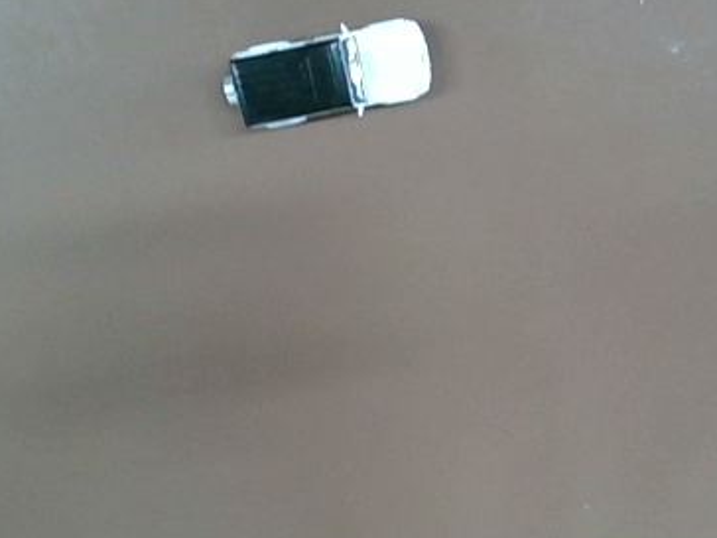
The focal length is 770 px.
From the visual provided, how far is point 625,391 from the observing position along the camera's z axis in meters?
0.57

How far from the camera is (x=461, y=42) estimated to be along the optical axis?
1.677 feet

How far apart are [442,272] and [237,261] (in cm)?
15.1

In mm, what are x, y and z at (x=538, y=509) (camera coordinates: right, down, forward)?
(147, 197, 610)

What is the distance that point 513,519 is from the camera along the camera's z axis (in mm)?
615

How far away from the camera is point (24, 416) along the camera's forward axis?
0.62 m

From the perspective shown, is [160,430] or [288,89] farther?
[160,430]

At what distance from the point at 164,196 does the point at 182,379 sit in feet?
0.47

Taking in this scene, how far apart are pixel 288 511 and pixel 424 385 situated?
160 millimetres

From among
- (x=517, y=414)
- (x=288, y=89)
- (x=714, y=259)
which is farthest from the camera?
(x=517, y=414)

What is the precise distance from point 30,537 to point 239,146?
38.2cm

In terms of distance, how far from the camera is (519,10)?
1.643ft

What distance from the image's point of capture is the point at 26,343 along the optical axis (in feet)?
1.99

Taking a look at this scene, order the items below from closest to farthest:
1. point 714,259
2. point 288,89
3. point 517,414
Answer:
1. point 288,89
2. point 714,259
3. point 517,414

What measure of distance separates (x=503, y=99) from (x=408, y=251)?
0.13 metres

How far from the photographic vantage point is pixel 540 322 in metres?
0.56

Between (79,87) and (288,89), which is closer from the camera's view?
(288,89)

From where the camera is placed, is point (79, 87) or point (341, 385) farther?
point (341, 385)

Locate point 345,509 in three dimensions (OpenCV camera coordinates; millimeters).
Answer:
(-10, 197, 626)

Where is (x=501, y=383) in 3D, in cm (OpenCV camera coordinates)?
(11.0, 8.8, 58.0)

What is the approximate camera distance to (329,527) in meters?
0.63

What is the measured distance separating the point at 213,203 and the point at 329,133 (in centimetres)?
9.9

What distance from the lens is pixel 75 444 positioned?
24.76 inches
